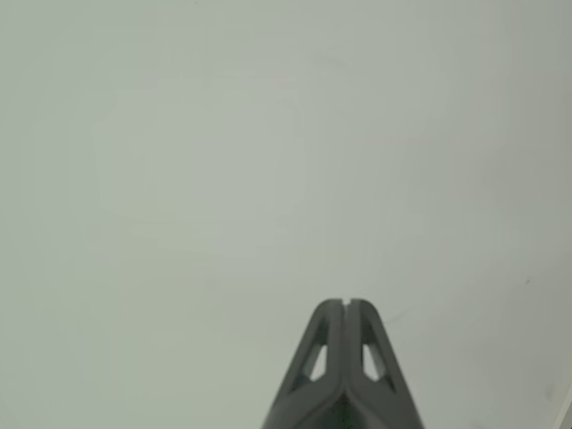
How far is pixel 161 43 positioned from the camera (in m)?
0.542

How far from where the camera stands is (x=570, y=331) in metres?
0.665

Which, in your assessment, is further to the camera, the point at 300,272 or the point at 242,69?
the point at 300,272

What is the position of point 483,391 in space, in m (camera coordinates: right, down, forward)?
(0.298, 0.269, 0.717)

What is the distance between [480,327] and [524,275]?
0.316 feet

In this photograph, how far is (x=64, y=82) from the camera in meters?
0.564

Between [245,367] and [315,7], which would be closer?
[315,7]

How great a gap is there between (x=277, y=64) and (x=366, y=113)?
0.344 feet

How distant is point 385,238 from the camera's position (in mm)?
618

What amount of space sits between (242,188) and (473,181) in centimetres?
27.0

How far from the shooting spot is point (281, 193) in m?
0.601

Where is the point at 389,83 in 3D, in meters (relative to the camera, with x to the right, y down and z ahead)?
(0.108, -0.136, 0.543)

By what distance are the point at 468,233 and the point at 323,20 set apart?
295 millimetres

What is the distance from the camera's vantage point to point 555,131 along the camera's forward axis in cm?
55.2

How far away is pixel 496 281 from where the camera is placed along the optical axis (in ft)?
2.089

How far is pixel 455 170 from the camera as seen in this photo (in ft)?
1.895

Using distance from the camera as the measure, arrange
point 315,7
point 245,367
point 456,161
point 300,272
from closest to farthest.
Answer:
1. point 315,7
2. point 456,161
3. point 300,272
4. point 245,367

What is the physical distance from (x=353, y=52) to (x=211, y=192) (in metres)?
0.220

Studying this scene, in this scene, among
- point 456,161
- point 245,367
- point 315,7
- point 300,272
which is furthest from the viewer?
point 245,367

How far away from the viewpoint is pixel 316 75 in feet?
1.789

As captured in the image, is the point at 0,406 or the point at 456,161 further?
the point at 0,406

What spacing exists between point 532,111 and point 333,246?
0.274m

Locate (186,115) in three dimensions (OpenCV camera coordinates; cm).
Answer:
(-10.4, -10.2, 57.0)
